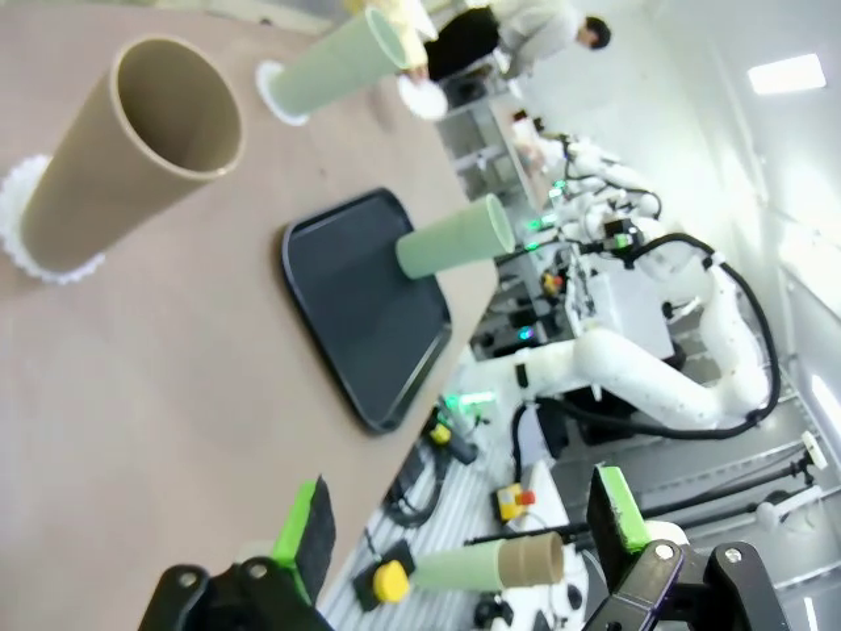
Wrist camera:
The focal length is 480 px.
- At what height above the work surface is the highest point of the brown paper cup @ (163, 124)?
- about 15.9 centimeters
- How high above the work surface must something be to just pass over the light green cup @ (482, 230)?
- about 15.9 centimeters
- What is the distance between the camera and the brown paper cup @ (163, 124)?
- about 24.3 centimeters
